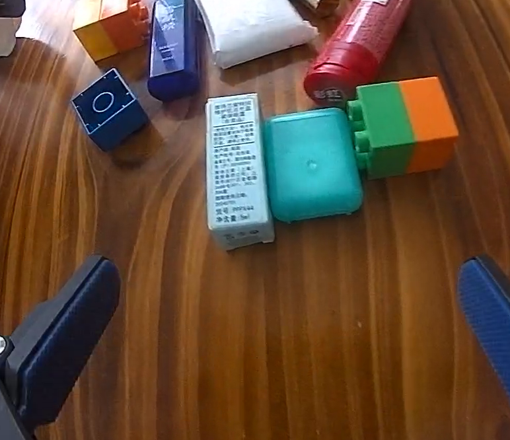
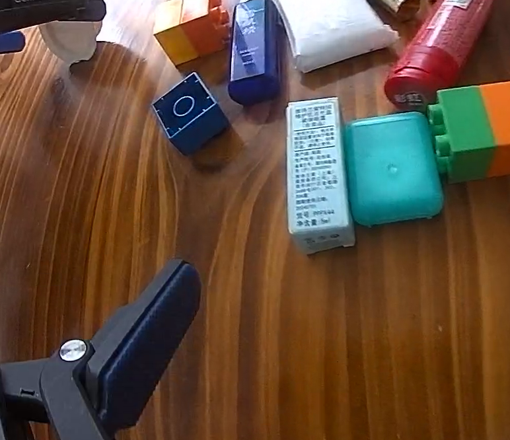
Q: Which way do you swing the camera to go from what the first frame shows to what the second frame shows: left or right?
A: Left
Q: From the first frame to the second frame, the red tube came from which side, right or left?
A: Left
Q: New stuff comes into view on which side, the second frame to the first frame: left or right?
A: Right
